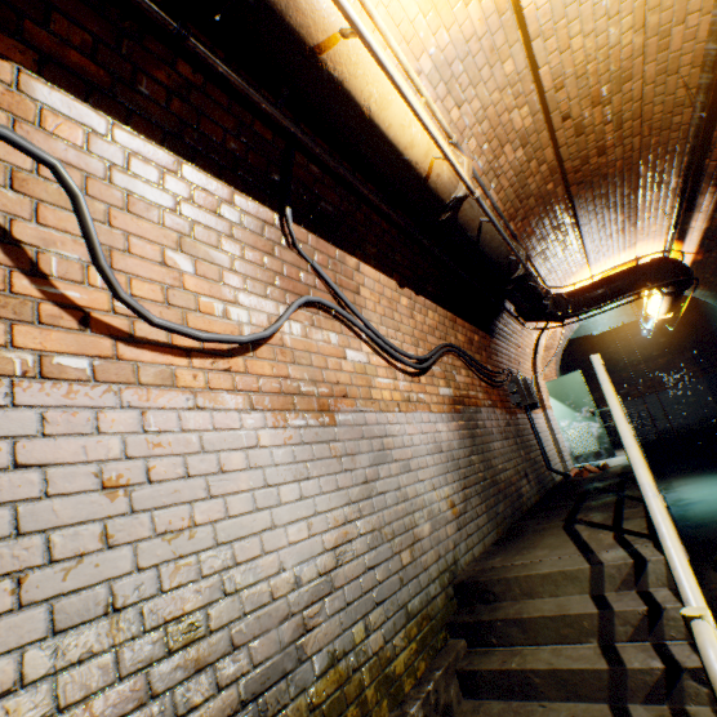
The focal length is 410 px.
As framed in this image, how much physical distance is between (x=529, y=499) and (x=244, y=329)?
487 centimetres

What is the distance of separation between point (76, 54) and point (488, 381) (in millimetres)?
5314

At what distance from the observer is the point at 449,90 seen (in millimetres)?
3468

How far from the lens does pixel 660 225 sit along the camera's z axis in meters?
7.32

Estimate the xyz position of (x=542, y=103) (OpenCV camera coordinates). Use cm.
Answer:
(180, -247, 415)

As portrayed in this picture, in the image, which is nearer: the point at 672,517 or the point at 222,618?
the point at 222,618

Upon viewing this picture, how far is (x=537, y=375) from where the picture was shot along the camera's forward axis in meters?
8.80

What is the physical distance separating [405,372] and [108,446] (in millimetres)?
2554

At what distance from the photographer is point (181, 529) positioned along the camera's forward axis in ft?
4.88

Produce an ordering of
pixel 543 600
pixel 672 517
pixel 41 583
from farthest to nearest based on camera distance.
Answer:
pixel 672 517 > pixel 543 600 > pixel 41 583

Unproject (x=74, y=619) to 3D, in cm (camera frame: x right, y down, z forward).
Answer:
(-81, 74, 114)

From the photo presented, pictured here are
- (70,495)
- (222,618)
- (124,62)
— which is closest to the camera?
(70,495)

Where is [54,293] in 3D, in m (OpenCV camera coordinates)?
(-1.04, -0.22, 1.42)

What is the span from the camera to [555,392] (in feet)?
33.4

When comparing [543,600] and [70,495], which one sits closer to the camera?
[70,495]

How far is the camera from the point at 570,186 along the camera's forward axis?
5.43 m

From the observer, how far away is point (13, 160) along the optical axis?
1.43 meters

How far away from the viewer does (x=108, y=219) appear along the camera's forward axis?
1.67 metres

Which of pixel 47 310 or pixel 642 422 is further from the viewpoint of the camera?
pixel 642 422

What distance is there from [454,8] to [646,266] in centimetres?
534

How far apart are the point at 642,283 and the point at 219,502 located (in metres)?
7.19

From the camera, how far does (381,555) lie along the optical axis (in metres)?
2.39

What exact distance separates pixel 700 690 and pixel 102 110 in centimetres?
358
